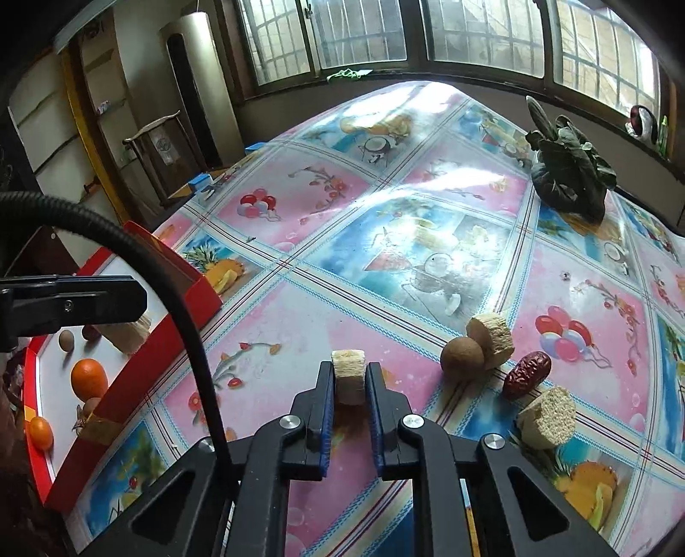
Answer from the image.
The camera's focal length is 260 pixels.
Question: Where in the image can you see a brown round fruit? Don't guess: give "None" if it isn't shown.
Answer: column 461, row 357

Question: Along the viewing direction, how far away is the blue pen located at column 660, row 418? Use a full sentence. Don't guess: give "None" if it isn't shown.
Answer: None

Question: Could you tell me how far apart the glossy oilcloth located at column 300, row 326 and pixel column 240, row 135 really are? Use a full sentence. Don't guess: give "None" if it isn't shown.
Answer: The segment joining the glossy oilcloth located at column 300, row 326 and pixel column 240, row 135 has a length of 211.9 centimeters.

